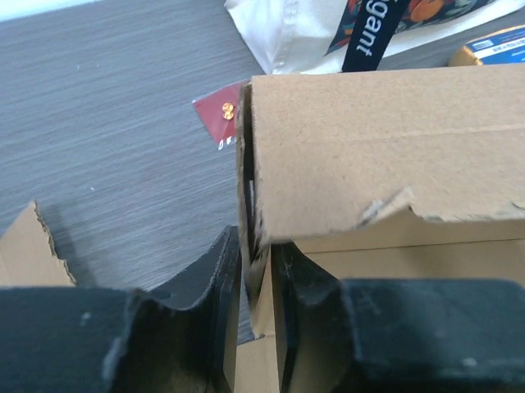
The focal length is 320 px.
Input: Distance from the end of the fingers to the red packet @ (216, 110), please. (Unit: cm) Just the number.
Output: 21
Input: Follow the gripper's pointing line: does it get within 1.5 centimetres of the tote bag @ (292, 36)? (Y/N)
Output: N
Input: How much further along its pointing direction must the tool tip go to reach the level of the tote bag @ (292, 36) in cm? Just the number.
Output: 21
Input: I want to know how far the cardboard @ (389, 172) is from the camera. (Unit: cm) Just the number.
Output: 9
